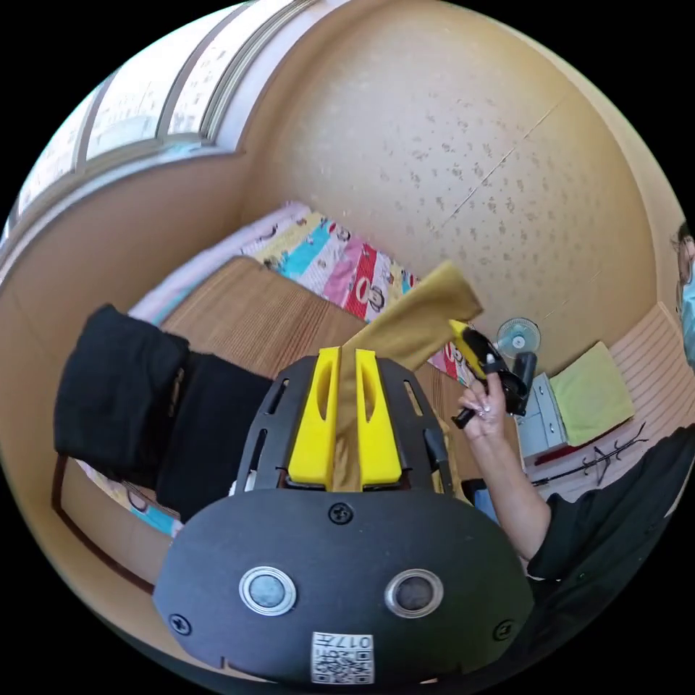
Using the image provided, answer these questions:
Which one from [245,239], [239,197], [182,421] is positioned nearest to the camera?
[182,421]

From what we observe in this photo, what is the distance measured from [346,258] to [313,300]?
489mm

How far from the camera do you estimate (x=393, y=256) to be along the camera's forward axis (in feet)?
4.82

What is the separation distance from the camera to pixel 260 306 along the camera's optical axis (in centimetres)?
66.4

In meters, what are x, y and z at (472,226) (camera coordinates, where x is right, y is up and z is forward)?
(0.861, 0.929, 1.140)

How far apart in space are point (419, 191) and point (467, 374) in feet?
4.11

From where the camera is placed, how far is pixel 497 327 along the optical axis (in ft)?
5.39

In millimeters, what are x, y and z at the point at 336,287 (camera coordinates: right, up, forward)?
(-76, 323, 936)

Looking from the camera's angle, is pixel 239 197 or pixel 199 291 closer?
pixel 199 291

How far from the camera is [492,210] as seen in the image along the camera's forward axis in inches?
39.71

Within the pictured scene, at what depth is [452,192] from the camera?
1.02m

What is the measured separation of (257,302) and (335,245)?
2.444ft

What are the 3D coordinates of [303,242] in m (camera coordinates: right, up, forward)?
(-0.269, 0.625, 1.013)

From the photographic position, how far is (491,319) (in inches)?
63.48

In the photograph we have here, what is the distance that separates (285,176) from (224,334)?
1416 millimetres

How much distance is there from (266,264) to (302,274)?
0.17m

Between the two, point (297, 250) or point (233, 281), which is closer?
point (233, 281)

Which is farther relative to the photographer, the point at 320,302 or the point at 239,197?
the point at 239,197

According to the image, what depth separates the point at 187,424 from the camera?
319 mm

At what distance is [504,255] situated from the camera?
1200 mm

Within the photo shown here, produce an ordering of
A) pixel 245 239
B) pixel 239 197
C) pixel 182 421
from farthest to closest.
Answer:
pixel 239 197, pixel 245 239, pixel 182 421

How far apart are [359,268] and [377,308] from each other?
31.2 cm

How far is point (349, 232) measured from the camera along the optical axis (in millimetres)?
1372
